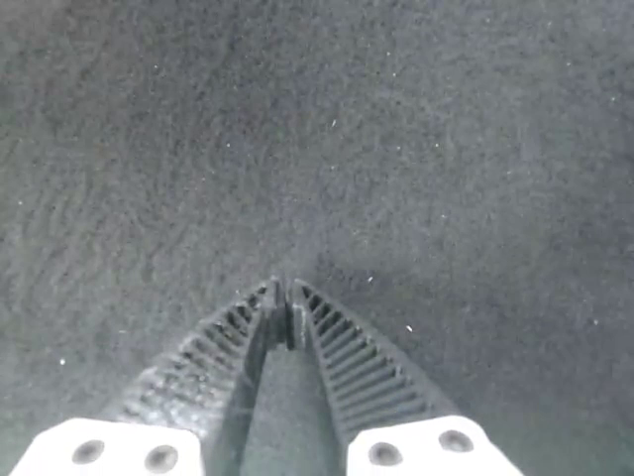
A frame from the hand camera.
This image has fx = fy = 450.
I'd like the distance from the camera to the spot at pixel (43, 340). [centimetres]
14.5 cm, roughly.

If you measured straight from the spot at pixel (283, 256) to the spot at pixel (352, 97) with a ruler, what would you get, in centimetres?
Close to 6.3 cm.

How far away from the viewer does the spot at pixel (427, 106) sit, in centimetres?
Close to 15.8 cm.

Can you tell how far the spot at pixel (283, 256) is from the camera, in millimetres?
Around 143 mm.

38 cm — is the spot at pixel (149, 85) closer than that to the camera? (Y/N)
Y.

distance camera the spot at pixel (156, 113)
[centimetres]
Its depth is about 16.2 cm.

